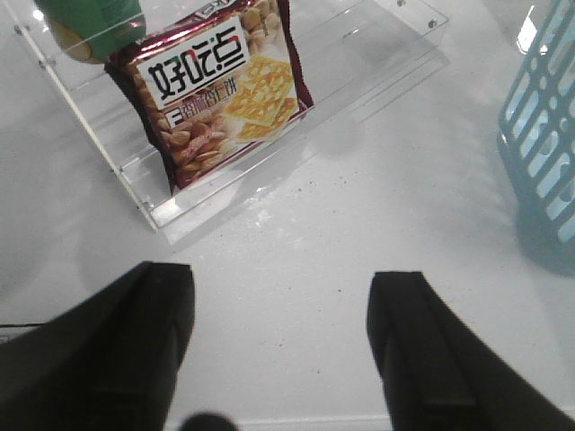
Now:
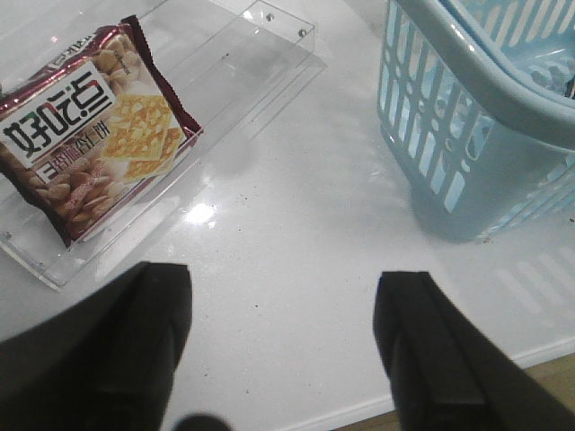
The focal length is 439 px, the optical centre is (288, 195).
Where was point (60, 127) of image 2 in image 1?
[196, 77]
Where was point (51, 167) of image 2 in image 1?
[179, 113]
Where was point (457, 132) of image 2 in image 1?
out of view
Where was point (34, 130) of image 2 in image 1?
[174, 74]
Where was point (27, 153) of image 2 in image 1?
[163, 95]
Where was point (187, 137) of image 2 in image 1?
[299, 110]
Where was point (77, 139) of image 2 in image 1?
[208, 91]
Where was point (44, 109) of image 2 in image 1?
[187, 56]
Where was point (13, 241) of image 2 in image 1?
[122, 174]
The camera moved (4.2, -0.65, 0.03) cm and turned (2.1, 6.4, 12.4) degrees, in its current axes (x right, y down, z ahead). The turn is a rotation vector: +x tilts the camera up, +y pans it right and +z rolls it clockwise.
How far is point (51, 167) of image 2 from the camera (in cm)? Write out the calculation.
Match in image 1: (179, 113)
Lens distortion: small
Corrected for the turn = (179, 113) rotated by (-2.1, -6.4, -12.4) degrees = (112, 158)
Disparity in x = 112 - 51 = 61 px
Pixels from centre = 112 - 288 = -176 px
Depth = (focal length × move right - pixels from centre × move ahead) / disparity = (439 × 4.2 - (-176) × 0.03) / 61 = (1843.8 - (-5.28)) / 61 = 1849.08 / 61 = 30.3 cm
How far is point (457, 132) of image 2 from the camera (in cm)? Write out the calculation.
Match in image 1: out of view, so can't triangulate
Depth by eye ≈ 28.7 cm
